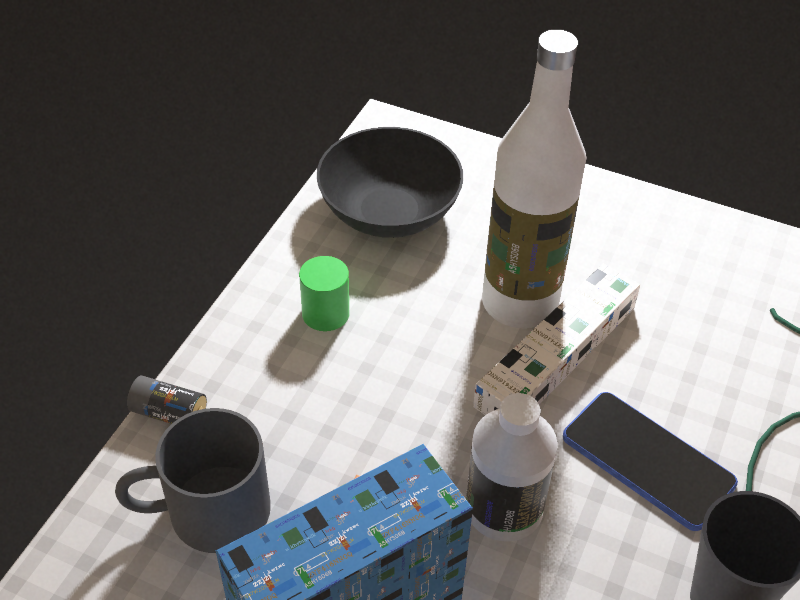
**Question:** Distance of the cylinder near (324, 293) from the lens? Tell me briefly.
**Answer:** 101.7cm from the camera.

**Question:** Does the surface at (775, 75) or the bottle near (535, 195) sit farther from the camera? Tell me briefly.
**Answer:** the surface at (775, 75)

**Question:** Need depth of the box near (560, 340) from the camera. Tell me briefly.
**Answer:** It's 100.9cm away.

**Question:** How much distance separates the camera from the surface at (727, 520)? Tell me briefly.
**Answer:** Somewhere near 84.8cm.

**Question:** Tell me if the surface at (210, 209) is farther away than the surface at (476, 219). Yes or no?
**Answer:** Yes.

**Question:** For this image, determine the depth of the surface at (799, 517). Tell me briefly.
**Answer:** The camera is 81.7cm from the surface at (799, 517).

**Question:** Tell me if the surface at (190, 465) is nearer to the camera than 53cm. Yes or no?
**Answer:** No.

